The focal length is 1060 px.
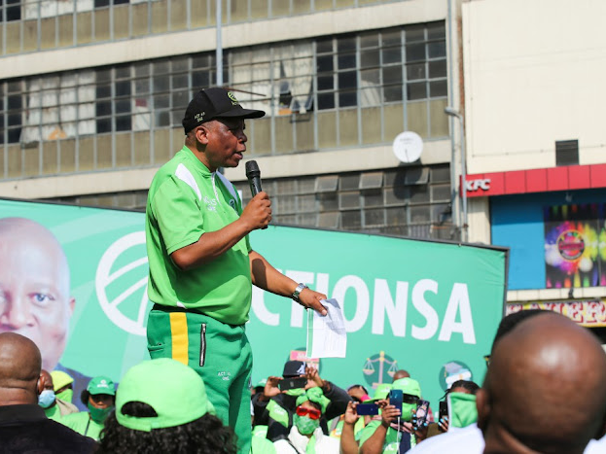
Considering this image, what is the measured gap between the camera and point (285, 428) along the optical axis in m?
9.99

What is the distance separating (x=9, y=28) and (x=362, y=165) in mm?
12243

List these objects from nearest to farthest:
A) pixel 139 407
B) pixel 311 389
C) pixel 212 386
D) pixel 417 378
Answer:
pixel 139 407, pixel 212 386, pixel 311 389, pixel 417 378

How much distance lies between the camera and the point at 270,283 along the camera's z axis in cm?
474

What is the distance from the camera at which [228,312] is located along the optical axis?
421cm

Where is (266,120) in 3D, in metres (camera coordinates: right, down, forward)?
(-1.01, -2.92, 28.93)

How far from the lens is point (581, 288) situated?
2608 cm

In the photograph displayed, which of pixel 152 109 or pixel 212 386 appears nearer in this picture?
pixel 212 386

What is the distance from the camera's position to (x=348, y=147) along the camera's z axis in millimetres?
28069

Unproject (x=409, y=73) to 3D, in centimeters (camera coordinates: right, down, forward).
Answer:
(277, -402, 2780)

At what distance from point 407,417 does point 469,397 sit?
13.9 ft

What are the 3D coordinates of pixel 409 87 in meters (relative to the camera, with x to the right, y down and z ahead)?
(2.80, -3.66, 27.78)

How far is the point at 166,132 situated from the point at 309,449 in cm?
2144

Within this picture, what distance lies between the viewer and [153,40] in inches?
1194

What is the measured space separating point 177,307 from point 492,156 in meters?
23.6

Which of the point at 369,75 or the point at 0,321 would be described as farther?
the point at 369,75

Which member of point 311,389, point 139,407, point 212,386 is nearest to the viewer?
point 139,407

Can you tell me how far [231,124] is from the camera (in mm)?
4452

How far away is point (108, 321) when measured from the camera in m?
11.2

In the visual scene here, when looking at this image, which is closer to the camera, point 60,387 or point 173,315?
point 173,315

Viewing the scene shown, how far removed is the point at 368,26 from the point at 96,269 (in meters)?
18.1

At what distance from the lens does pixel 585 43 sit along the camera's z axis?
26.5 meters

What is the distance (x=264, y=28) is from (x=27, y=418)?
85.7 feet
